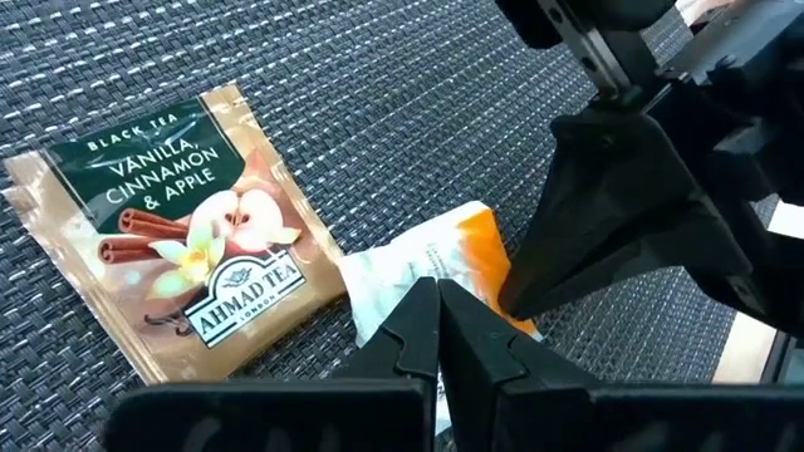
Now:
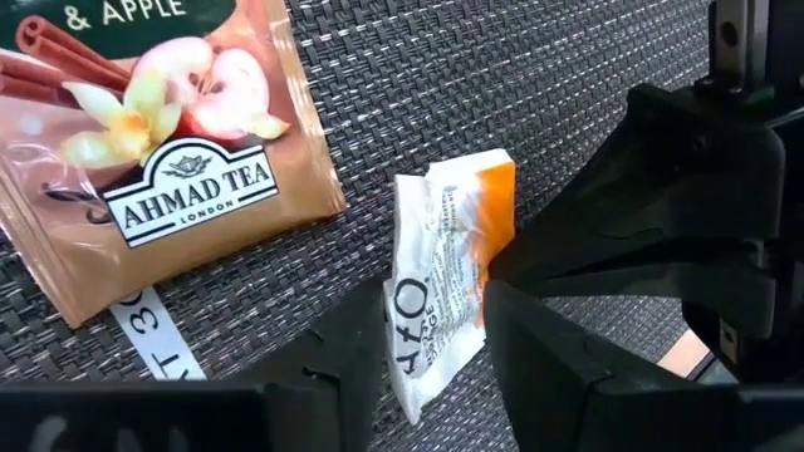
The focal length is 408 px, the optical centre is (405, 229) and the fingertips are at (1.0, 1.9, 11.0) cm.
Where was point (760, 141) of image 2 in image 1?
[641, 124]
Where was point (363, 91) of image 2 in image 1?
[348, 192]
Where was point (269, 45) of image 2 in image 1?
[273, 181]
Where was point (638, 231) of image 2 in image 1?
[599, 223]
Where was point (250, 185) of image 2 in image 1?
[284, 280]
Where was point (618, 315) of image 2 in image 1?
[651, 316]
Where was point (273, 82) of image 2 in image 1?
[282, 204]
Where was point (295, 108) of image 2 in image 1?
[302, 218]
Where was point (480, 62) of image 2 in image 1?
[430, 145]
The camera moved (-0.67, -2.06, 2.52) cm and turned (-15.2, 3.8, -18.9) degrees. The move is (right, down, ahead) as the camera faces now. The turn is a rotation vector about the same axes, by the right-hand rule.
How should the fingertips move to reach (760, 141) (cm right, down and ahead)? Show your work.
Match in image 1: (641, 124)
Lens distortion: small
With the camera's turn undone = (641, 124) rotated by (15.2, -3.8, 18.9) degrees = (664, 92)
Disparity in x = 664 - 760 = -96 px
Pixels from centre = 664 - 405 = 259 px
Depth = (focal length · move right - pixels from centre · move ahead) / disparity = (408 · (-0.67) - 259 · 2.52) / (-96) = (-273.36 - 652.68) / (-96) = -926.04 / (-96) = 9.6 cm
Right of the camera = (x - centre x) · depth / focal length = (760 - 405) · 9.6 / 408 = 8.4 cm
Down from the camera = (y - centre y) · depth / focal length = (141 - 229) · 9.6 / 408 = -2.1 cm
Offset = (right, down, depth) - fingertips = (8.4, -2.1, 9.6) - (1.0, 1.9, 11.0) = (7.4, -4.0, -1.4) cm
Would the fingertips close on that exact spot? no
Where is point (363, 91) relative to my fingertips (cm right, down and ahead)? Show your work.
Match in image 1: (348, 192)
Lens distortion: small
With the camera's turn undone = (348, 192) rotated by (15.2, -3.8, 18.9) degrees = (351, 55)
Disparity in y = 55 - 91 = -36 px
Pixels from centre = 55 - 229 = -174 px
Depth = (focal length · move down - pixels from centre · move ahead) / disparity = (408 · (-2.06) - (-174) · 2.52) / (-36) = (-840.48 - (-438.48)) / (-36) = -402 / (-36) = 11.2 cm
Right of the camera = (x - centre x) · depth / focal length = (363 - 405) · 11.2 / 408 = -1.2 cm
Down from the camera = (y - centre y) · depth / focal length = (91 - 229) · 11.2 / 408 = -3.8 cm
Offset = (right, down, depth) - fingertips = (-1.2, -3.8, 11.2) - (1.0, 1.9, 11.0) = (-2.2, -5.7, 0.2) cm
Would the fingertips close on that exact spot? no
